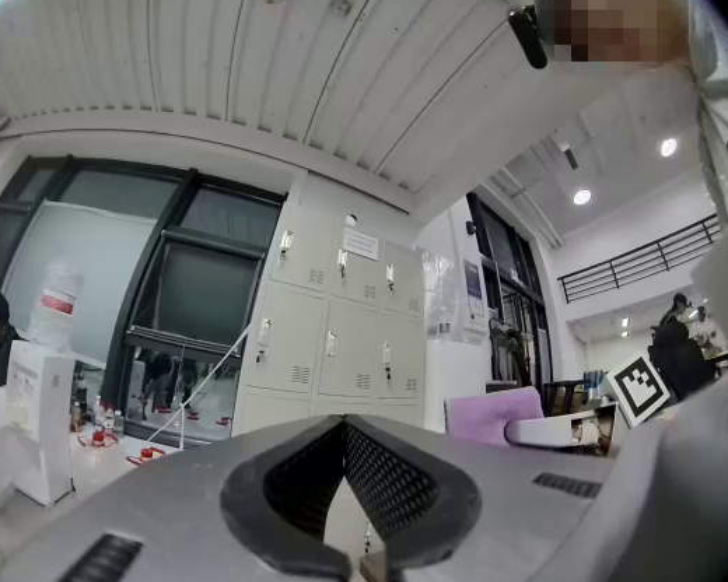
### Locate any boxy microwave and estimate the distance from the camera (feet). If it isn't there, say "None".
None

